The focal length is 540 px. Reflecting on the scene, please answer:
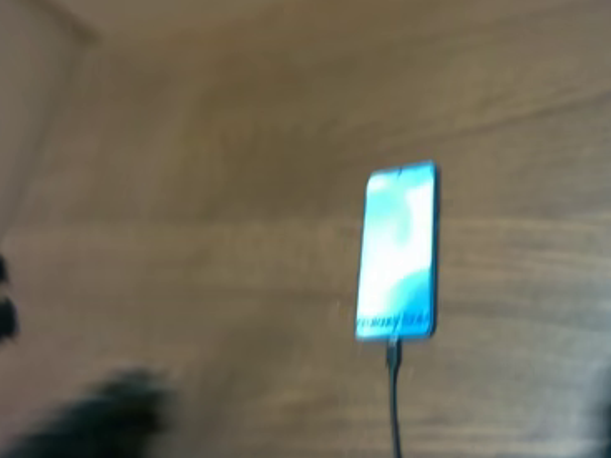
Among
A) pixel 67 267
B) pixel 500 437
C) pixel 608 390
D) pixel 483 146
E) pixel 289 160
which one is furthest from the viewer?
pixel 67 267

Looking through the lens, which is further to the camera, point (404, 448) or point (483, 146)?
point (483, 146)

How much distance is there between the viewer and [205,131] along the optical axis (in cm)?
74.0

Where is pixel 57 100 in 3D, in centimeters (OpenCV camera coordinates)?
(-45.5, -24.1, 106.5)

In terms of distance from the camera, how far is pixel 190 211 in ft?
2.29

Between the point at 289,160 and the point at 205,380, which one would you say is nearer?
the point at 205,380

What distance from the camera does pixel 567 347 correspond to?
36.9 cm

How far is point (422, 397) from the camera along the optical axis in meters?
0.43

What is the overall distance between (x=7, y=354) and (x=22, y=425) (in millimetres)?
130

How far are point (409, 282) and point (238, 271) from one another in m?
0.22

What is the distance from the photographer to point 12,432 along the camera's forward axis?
2.523 feet

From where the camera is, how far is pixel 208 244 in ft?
2.14

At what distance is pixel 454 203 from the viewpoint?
0.47m

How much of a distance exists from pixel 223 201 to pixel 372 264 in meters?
0.24

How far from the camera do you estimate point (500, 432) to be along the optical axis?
14.95 inches

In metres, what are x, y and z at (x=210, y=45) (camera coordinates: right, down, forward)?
(-0.139, -0.274, 0.817)

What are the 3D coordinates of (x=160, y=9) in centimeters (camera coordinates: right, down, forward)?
(-24.0, -37.0, 92.9)

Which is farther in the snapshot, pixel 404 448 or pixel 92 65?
pixel 92 65

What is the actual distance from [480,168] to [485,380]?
0.18 meters

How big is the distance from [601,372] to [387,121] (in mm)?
313

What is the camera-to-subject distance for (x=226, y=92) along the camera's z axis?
2.441 feet

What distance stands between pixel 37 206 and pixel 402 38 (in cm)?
68.6

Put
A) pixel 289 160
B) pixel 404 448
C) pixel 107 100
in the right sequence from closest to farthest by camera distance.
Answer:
pixel 404 448
pixel 289 160
pixel 107 100
